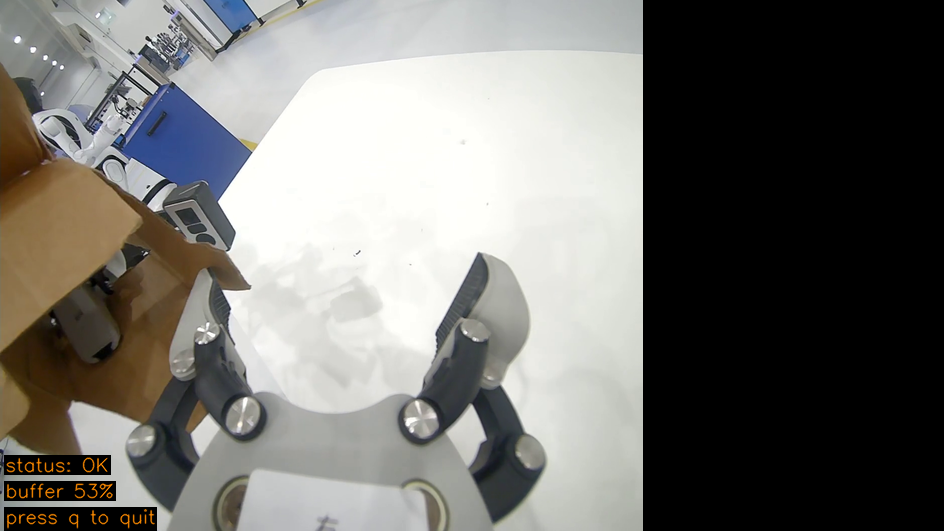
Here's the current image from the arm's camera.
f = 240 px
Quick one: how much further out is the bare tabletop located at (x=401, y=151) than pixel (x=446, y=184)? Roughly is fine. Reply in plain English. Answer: Relative to pixel (x=446, y=184), the bare tabletop located at (x=401, y=151) is further back by 6 cm.
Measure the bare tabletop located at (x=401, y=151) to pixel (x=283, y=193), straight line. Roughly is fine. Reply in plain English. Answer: A straight line from the bare tabletop located at (x=401, y=151) to pixel (x=283, y=193) would be 24 cm long.
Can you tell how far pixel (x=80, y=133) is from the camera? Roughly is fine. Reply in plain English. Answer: Along the camera's viewing axis, pixel (x=80, y=133) is 168 cm out.
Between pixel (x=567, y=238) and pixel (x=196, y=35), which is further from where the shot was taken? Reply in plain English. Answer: Of pixel (x=196, y=35) and pixel (x=567, y=238), the more remote from the camera is pixel (x=196, y=35).
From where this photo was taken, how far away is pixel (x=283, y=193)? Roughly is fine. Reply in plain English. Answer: The image puts pixel (x=283, y=193) at a depth of 49 cm.
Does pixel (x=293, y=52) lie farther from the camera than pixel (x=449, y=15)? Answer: Yep.
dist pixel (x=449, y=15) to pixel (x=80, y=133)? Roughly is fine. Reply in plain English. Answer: The distance of pixel (x=449, y=15) from pixel (x=80, y=133) is about 291 cm.
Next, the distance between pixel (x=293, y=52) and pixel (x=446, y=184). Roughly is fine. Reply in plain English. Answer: The distance from pixel (x=293, y=52) to pixel (x=446, y=184) is 350 cm.
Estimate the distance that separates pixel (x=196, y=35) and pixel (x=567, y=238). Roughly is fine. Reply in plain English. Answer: A string stretched from pixel (x=196, y=35) to pixel (x=567, y=238) would measure 753 cm.
